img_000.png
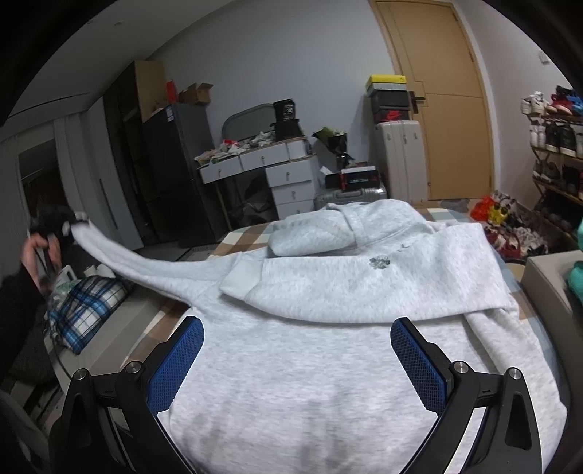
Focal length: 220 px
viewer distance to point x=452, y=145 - 1.58 m
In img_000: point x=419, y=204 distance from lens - 1.41 m
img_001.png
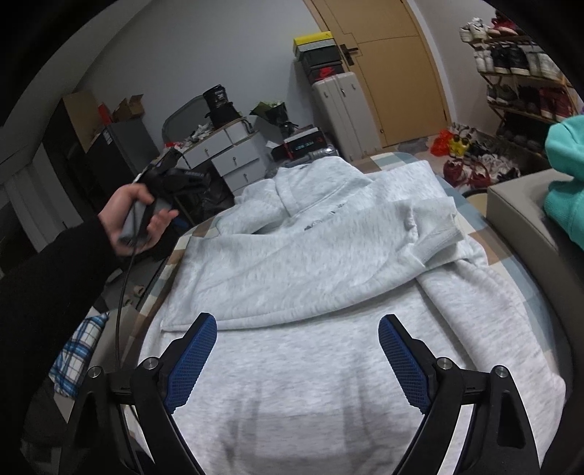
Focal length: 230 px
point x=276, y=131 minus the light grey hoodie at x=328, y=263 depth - 1.37 m
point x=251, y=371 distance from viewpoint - 0.22 m
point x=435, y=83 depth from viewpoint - 1.37 m
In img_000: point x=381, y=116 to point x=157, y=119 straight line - 2.08 m
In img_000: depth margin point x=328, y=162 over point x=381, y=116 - 0.48 m
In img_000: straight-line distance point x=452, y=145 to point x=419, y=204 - 0.91 m
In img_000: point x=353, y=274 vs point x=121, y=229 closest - point x=353, y=274
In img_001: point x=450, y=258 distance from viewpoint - 0.20 m
